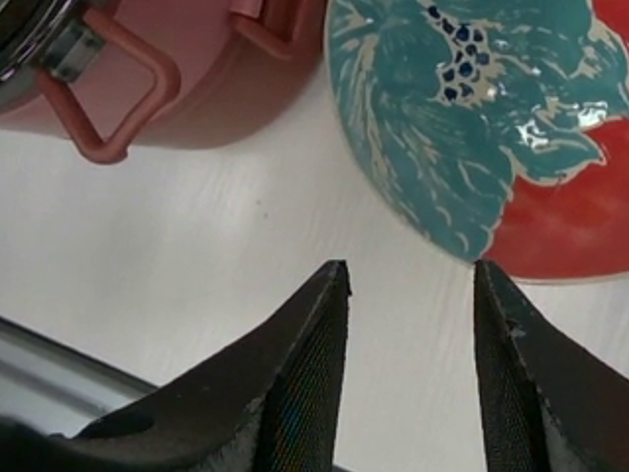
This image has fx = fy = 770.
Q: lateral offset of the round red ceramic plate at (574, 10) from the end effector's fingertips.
For the round red ceramic plate at (574, 10): 72 mm right.
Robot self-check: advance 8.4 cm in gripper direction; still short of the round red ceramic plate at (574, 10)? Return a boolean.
true
